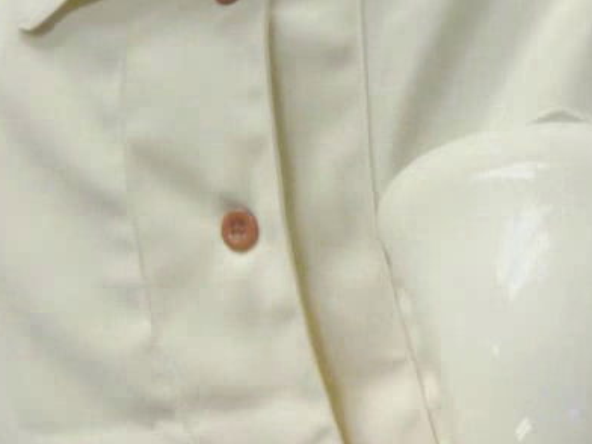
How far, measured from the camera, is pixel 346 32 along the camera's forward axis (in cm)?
17.1

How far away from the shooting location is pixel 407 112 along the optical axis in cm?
16.7

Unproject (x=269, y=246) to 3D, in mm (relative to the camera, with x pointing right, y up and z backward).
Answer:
(-10, -10, -176)

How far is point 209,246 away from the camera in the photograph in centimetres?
18.4

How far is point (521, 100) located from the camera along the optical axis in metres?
0.155

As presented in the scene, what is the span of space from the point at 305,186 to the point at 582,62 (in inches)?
4.33

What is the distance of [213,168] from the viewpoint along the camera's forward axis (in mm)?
181

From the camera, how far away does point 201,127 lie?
0.181m

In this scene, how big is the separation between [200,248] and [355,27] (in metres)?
0.106

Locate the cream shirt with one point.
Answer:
(175, 183)

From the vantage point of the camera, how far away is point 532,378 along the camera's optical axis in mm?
90

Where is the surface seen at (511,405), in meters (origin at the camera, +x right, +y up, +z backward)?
(0.043, -0.046, -0.092)

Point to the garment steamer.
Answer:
(561, 289)

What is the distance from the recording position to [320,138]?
173 millimetres
